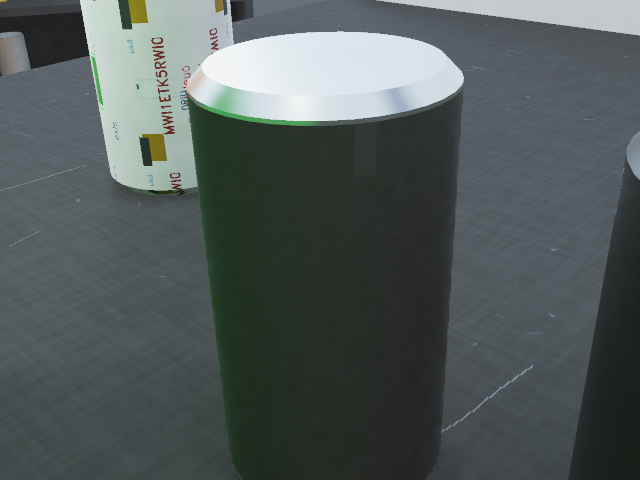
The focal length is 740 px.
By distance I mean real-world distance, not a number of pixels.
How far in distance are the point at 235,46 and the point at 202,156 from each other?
3.7cm

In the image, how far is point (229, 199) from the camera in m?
0.166

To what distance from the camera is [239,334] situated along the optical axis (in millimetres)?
185

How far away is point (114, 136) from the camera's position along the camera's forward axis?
391mm

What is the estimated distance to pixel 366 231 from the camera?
161 millimetres

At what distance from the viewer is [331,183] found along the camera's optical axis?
6.09 inches

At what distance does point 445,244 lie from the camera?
18.0 centimetres

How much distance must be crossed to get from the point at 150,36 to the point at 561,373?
0.795 feet

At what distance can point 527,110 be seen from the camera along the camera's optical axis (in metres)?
0.512

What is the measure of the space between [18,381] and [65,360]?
0.70 inches

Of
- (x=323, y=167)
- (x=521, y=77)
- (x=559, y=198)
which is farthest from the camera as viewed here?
(x=521, y=77)

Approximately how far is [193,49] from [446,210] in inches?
9.07

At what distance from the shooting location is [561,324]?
11.27 inches

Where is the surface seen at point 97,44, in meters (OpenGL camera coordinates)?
(-0.112, 0.098, -0.369)

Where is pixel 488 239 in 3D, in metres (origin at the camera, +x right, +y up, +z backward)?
(0.080, 0.000, -0.349)

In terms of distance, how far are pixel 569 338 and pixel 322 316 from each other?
14.4 cm

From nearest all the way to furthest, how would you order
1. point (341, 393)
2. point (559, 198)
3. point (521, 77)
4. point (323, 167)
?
1. point (323, 167)
2. point (341, 393)
3. point (559, 198)
4. point (521, 77)

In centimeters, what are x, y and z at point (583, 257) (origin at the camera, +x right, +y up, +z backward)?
(11.9, -0.8, -33.1)

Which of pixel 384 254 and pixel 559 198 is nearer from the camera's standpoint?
pixel 384 254

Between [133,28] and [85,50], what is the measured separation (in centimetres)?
153.1

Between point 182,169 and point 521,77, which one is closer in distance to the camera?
point 182,169

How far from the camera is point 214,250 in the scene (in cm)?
18.0
